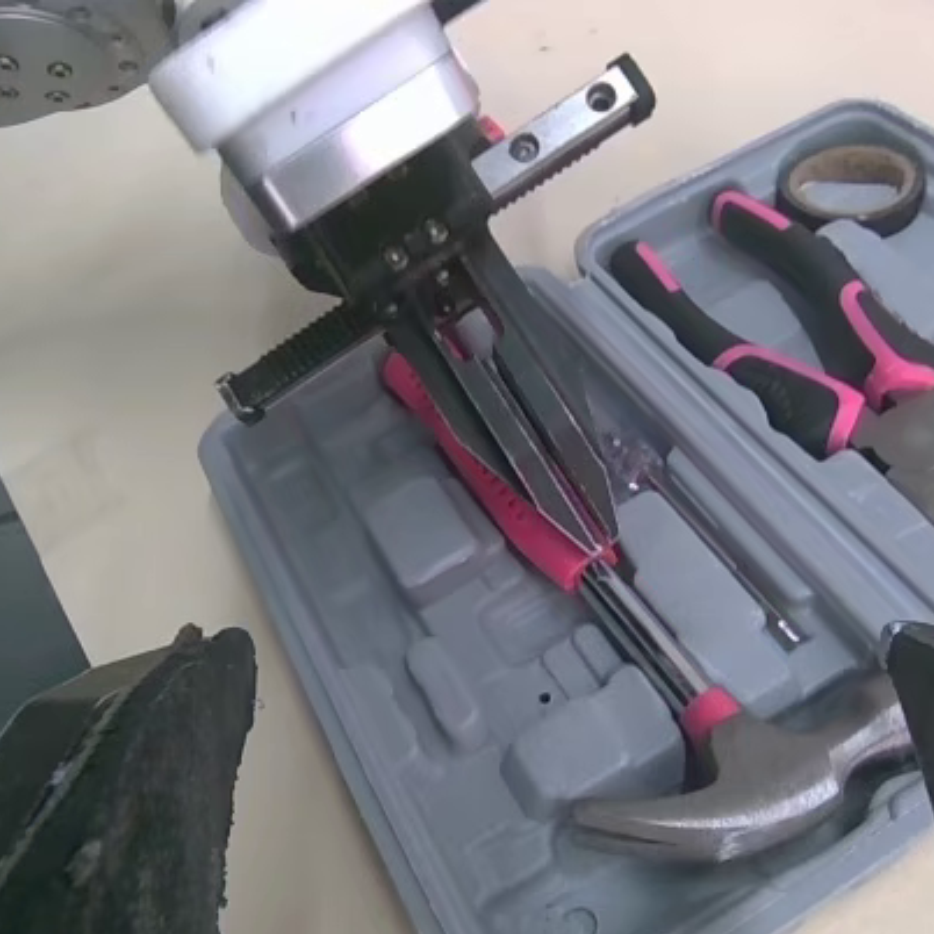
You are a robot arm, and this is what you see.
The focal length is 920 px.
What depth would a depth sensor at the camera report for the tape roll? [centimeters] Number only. 30.2
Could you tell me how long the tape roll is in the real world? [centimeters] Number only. 4.5
